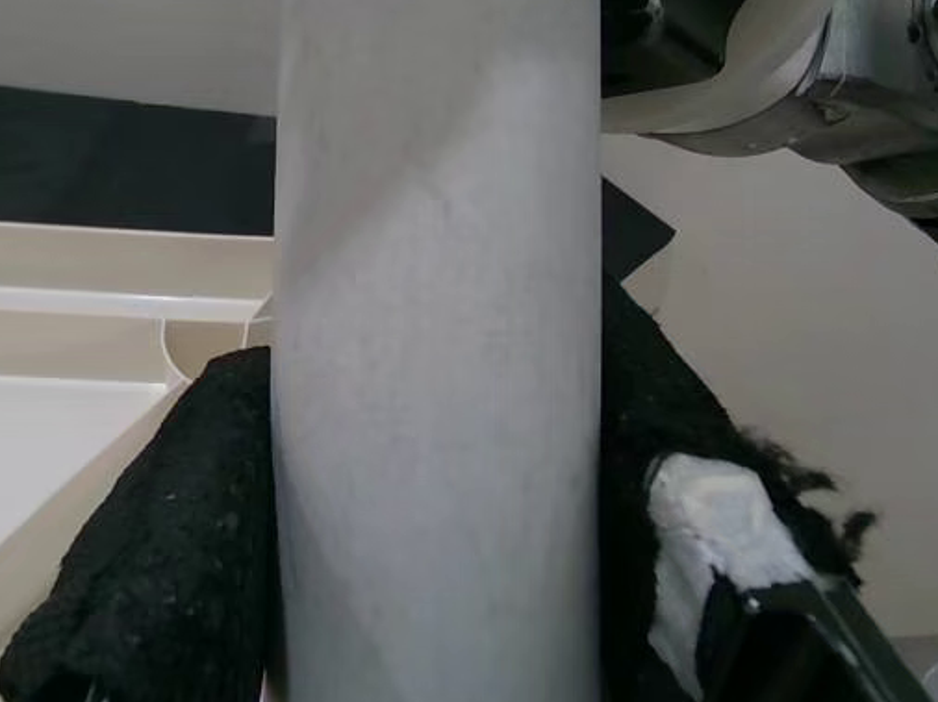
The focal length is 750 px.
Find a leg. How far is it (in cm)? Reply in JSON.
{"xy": [440, 310], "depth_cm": 6.6}
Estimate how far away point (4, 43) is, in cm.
46.6
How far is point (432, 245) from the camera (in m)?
0.067
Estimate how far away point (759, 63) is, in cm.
14.5
